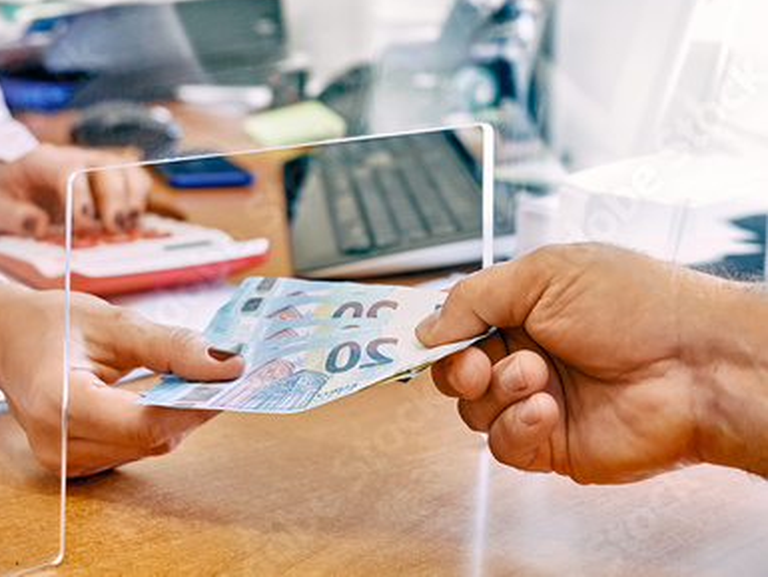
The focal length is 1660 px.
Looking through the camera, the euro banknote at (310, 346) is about 63.8 cm away.
